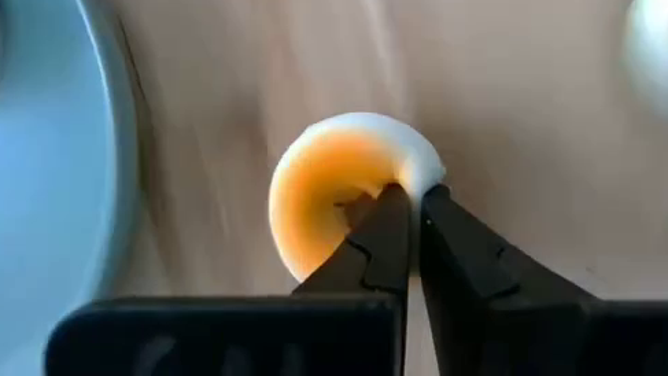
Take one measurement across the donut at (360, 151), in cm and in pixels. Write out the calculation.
Real size ≈ 4.4 cm
Edges: (270, 224), (422, 136)
Size in the image = √((422 − 270)² + (224 − 136)²) = 176 px
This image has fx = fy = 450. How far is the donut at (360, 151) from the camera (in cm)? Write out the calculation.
Distance = focal length × real size ÷ size in the image = 450 × 4.4 ÷ 176 = 11.3 cm
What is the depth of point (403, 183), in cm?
10.2
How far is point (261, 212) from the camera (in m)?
0.134
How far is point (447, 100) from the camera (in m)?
0.128
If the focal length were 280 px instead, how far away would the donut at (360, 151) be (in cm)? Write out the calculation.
Distance = focal length × real size ÷ size in the image = 280 × 4.4 ÷ 176 = 7.0 cm
